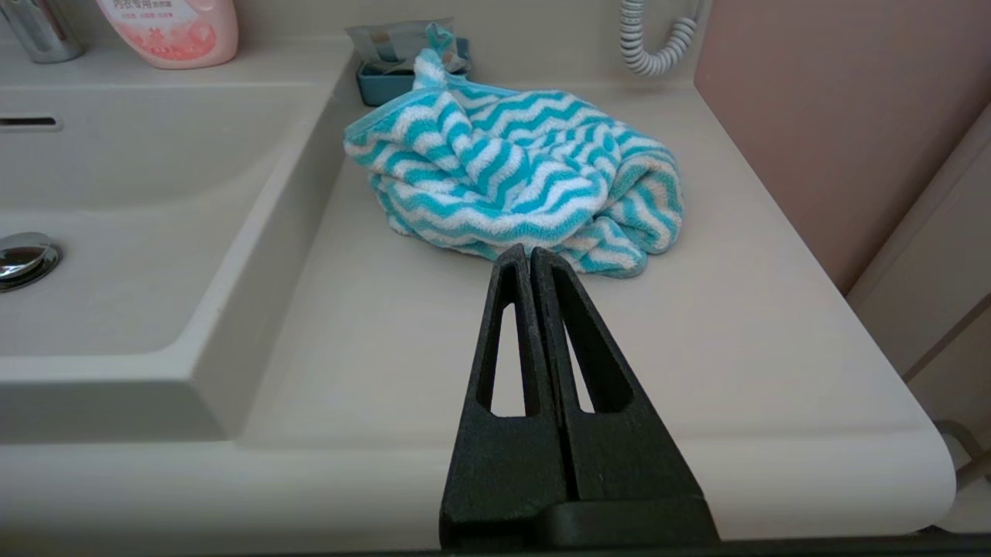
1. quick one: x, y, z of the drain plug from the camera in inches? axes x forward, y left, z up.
[17.4, 16.7, 1.2]
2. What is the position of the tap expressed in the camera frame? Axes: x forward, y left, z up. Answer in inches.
[18.4, 16.3, 9.0]
